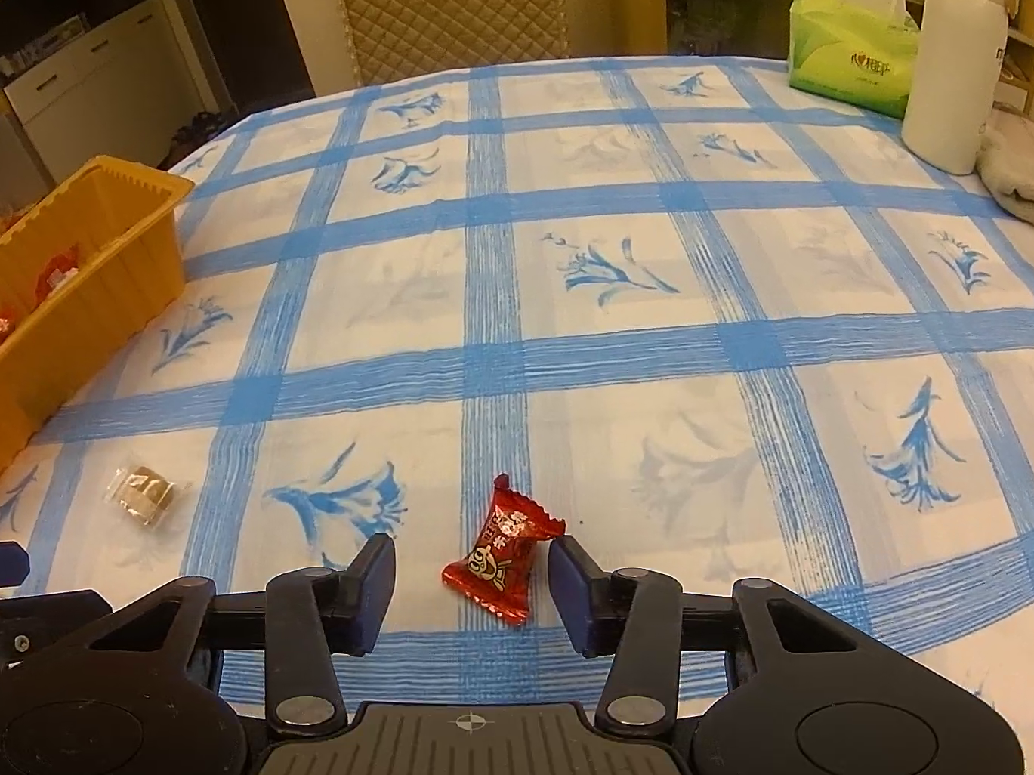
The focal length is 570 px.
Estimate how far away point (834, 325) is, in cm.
21.6
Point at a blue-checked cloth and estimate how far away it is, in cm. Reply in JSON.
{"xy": [683, 297], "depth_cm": 24.0}
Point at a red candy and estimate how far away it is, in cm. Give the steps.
Position in the image: (494, 576)
Edges: (479, 604), (537, 503)
Size in the image = √((537 − 479)² + (604 − 503)²) = 116 px
True size ≈ 3.7 cm
Distance = focal length × true size ÷ size in the image = 570 × 3.7 ÷ 116 = 18.2 cm
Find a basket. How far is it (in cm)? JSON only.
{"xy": [133, 256], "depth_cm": 26.0}
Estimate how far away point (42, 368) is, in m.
0.246
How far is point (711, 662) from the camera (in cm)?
14.2
